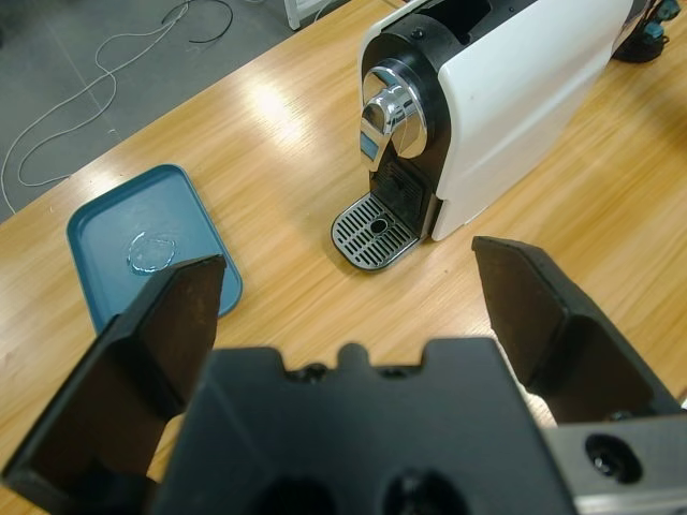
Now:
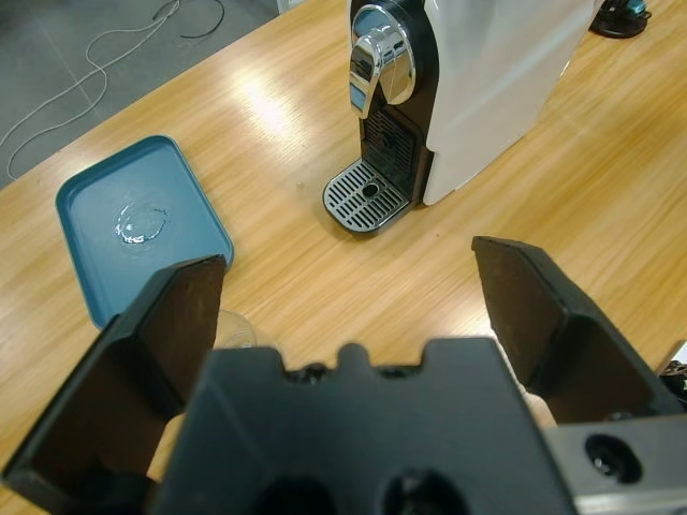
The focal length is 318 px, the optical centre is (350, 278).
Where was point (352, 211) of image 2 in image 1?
[360, 248]
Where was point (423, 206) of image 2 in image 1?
[431, 242]
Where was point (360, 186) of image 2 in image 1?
[368, 221]
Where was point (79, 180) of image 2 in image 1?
[90, 209]
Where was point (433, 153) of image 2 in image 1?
[442, 201]
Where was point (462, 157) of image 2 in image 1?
[472, 198]
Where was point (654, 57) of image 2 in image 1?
[670, 83]
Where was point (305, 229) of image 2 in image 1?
[313, 262]
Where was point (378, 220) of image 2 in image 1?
[386, 257]
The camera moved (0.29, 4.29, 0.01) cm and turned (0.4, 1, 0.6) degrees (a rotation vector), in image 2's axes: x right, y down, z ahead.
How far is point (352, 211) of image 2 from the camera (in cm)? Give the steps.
In image 1: (360, 248)
Lens distortion: small
Corrected for the turn = (360, 248) rotated by (-0.4, -1, -0.6) degrees = (354, 250)
Shift in y = 250 - 211 = 39 px
Pixels from centre = 250 - 278 = -28 px
Depth = (focal length · move down - pixels from centre · move ahead) / shift = (318 · 4.29 - (-28) · 0.01) / 39 = (1364.22 - (-0.28)) / 39 = 1364.5 / 39 = 35.0 cm
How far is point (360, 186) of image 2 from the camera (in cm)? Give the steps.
In image 1: (368, 221)
Lens distortion: small
Corrected for the turn = (368, 221) rotated by (-0.4, -1, -0.6) degrees = (362, 223)
Shift in y = 223 - 186 = 37 px
Pixels from centre = 223 - 278 = -55 px
Depth = (focal length · move down - pixels from centre · move ahead) / shift = (318 · 4.29 - (-55) · 0.01) / 37 = (1364.22 - (-0.55)) / 37 = 1364.77 / 37 = 36.9 cm
